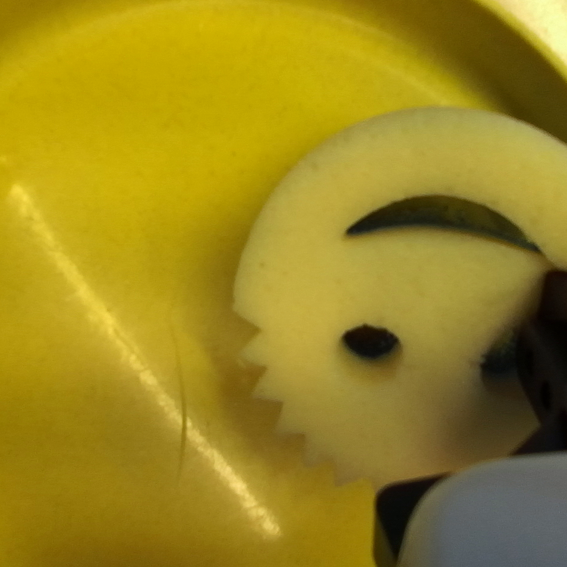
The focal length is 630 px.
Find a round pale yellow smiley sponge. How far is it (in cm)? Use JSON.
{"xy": [426, 276], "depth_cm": 14.8}
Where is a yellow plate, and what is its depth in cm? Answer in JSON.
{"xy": [34, 347], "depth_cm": 18.9}
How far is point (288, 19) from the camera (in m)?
0.176
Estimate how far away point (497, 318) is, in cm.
15.1
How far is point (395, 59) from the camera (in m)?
0.181
